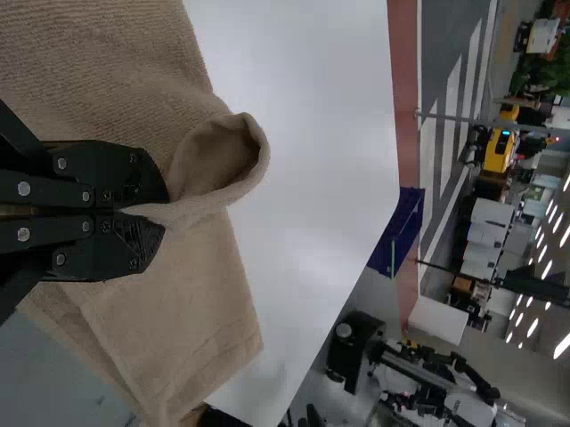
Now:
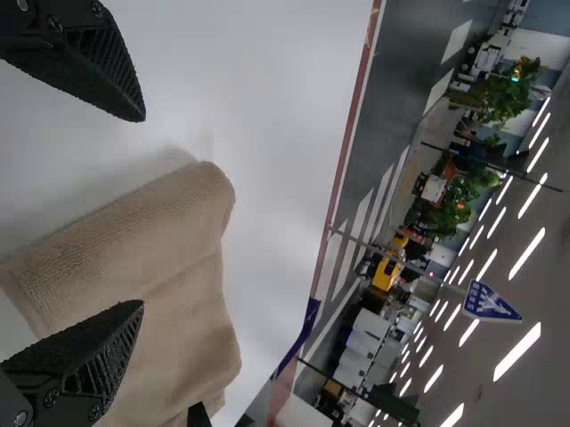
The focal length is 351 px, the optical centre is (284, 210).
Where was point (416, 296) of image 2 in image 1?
[541, 173]
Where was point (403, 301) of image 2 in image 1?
[525, 180]
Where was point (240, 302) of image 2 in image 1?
[290, 129]
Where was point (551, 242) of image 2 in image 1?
out of view
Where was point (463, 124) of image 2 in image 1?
out of view
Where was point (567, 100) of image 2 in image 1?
out of view
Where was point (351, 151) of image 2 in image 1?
[422, 14]
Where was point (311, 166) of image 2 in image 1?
out of view
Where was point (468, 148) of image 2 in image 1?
out of view
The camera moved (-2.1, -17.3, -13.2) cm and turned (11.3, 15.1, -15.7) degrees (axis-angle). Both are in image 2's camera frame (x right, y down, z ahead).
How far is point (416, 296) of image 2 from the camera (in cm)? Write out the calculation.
In image 1: (541, 173)
Lens distortion: small
With the camera's turn undone = (541, 173) rotated by (-11.3, -15.1, 15.7) degrees = (415, 293)
Disparity in y = 293 − 296 = -3 px, too small to triangulate
Depth ≈ 966.2 cm
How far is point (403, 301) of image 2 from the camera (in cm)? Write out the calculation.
In image 1: (525, 180)
Lens distortion: small
With the camera's turn undone = (525, 180) rotated by (-11.3, -15.1, 15.7) degrees = (402, 296)
Disparity in y = 296 − 301 = -5 px, too small to triangulate
Depth ≈ 972.8 cm
